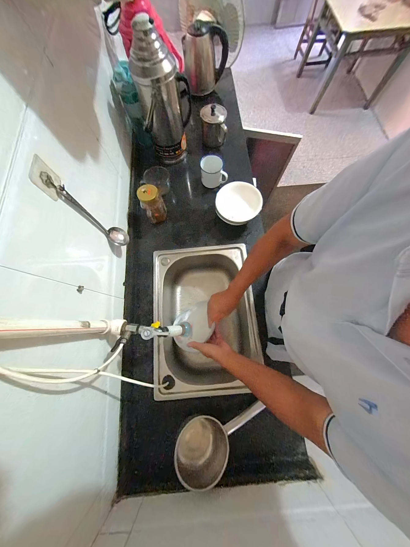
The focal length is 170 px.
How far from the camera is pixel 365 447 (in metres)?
0.200

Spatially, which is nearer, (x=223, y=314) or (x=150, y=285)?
(x=223, y=314)

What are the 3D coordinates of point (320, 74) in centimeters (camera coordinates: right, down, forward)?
(115.4, -198.7, 174.8)

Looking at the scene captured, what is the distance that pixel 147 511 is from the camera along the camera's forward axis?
40.6 cm

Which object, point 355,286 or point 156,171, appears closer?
point 355,286

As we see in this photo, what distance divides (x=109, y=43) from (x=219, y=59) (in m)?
0.805

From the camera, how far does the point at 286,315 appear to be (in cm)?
37.8

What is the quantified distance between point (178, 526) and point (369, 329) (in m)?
0.568

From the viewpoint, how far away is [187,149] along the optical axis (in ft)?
2.472

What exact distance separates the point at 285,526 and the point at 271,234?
24.19 inches

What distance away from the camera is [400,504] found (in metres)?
0.165

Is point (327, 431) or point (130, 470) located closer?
point (327, 431)

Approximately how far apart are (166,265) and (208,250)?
0.173 m

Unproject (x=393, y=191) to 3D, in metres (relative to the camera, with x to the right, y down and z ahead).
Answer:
(0.195, -0.085, 0.180)

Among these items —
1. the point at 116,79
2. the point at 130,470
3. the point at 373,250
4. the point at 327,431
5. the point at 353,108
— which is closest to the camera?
the point at 373,250

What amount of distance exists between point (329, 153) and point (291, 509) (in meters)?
2.193

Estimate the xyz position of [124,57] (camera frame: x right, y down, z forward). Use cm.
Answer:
(-29.0, -77.7, 62.9)

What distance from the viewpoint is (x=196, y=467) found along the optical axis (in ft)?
1.479

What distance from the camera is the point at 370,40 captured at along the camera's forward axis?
1219mm

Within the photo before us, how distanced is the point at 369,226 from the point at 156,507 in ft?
2.341

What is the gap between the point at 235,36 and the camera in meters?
1.074

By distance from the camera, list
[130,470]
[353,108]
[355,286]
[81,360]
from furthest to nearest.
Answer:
[353,108] > [130,470] > [81,360] > [355,286]

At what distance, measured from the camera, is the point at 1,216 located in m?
0.530
